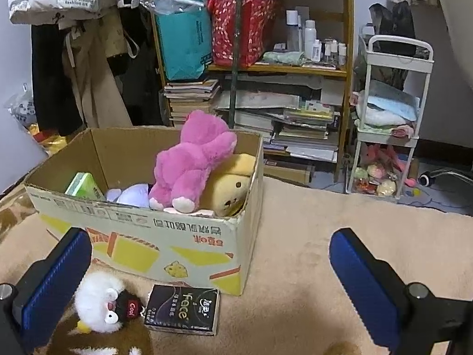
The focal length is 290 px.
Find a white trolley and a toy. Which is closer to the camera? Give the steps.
White trolley: at (374, 59), depth ≈ 62.2 cm
Toy: at (182, 169), depth ≈ 26.5 cm
Depths: 26.5 < 62.2
Answer: toy
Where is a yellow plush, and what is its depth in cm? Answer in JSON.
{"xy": [228, 184], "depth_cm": 30.8}
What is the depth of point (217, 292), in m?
0.24
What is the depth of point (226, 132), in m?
0.29
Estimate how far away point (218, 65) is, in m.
0.96
